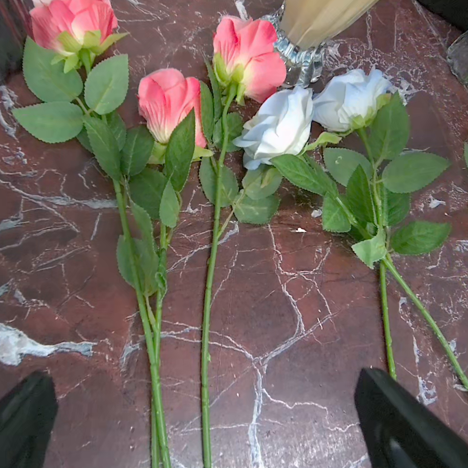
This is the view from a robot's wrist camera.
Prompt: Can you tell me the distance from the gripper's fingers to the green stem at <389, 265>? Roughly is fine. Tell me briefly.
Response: Distance from the claw tips to the green stem at <389, 265> is estimated at 28 cm.

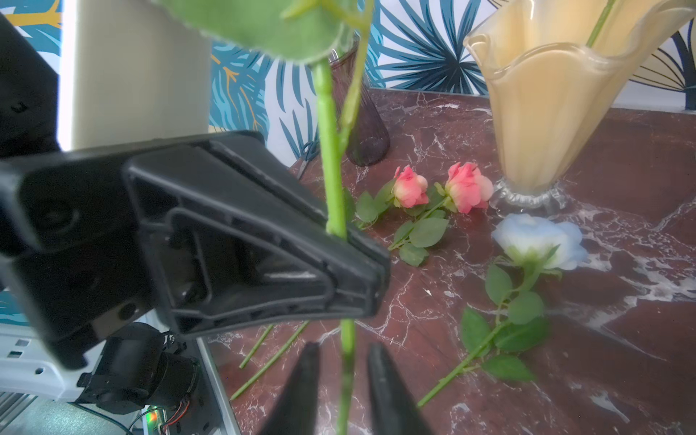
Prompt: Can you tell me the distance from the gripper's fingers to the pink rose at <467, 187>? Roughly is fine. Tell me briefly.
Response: Distance from the claw tips to the pink rose at <467, 187> is estimated at 34 cm.

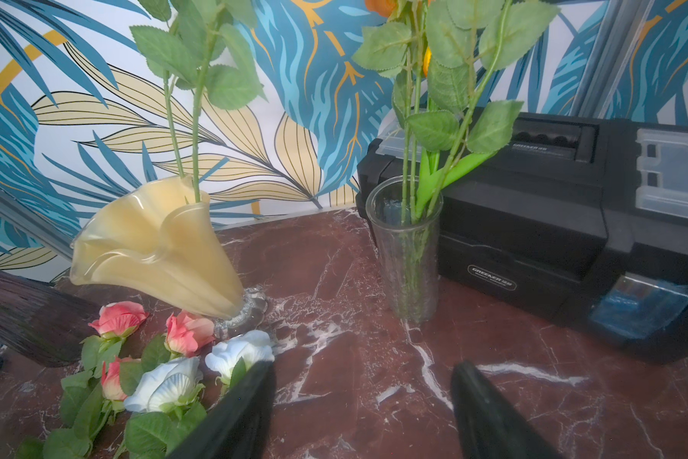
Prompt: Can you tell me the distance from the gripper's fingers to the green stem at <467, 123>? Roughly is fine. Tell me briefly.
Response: Distance from the claw tips to the green stem at <467, 123> is estimated at 20 cm.

